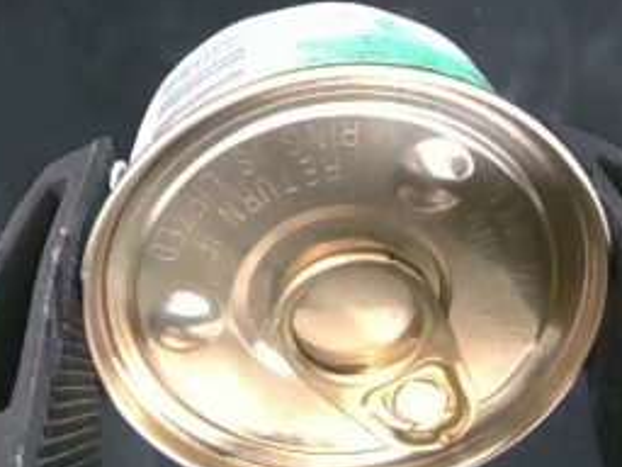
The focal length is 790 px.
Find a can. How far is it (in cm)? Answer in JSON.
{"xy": [351, 244], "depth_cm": 9.4}
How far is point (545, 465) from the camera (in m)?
0.196
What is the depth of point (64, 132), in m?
0.173
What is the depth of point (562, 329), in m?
0.098
